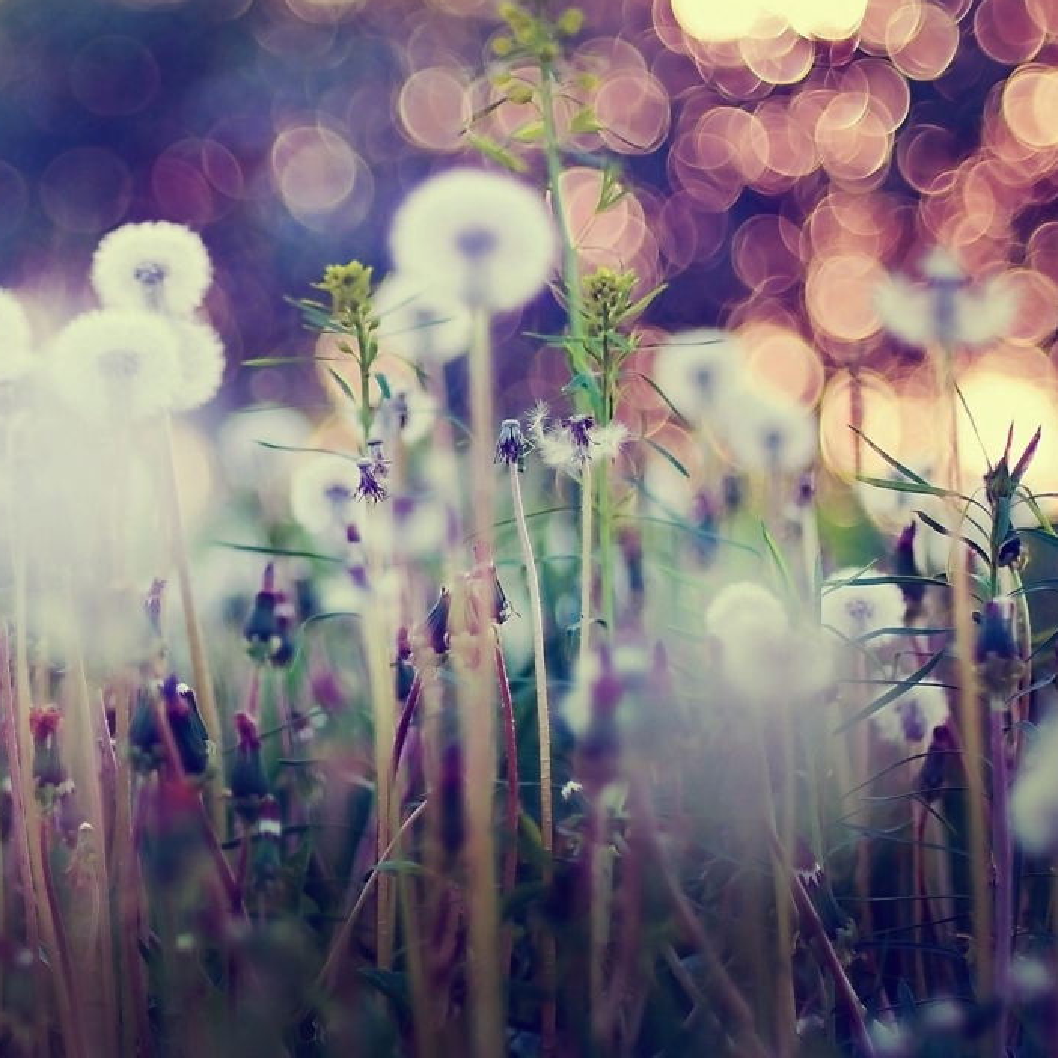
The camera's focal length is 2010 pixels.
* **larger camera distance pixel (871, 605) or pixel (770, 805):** pixel (871, 605)
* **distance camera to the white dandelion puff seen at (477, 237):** 54 centimeters
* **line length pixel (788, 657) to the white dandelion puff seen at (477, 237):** 14 centimeters
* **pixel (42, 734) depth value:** 53 centimeters
